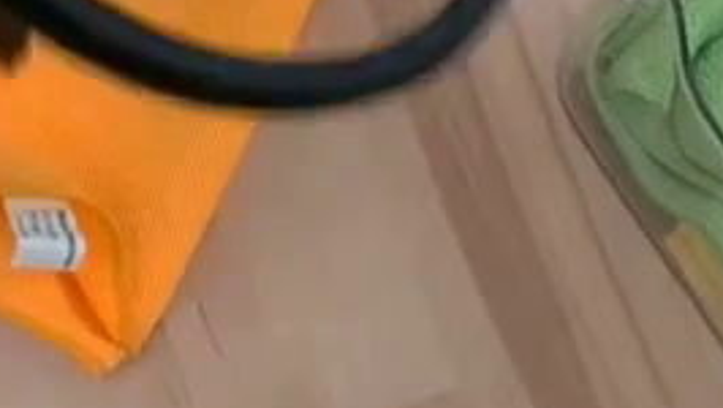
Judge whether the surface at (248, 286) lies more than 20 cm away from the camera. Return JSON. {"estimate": true}
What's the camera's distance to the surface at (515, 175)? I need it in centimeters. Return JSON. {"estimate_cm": 34.0}
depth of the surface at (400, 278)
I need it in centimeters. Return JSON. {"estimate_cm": 32.5}
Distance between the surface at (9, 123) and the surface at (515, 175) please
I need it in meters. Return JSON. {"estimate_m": 0.185}
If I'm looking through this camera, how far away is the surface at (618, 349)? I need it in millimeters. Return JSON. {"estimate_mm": 328}
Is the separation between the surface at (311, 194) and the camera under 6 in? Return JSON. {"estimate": false}
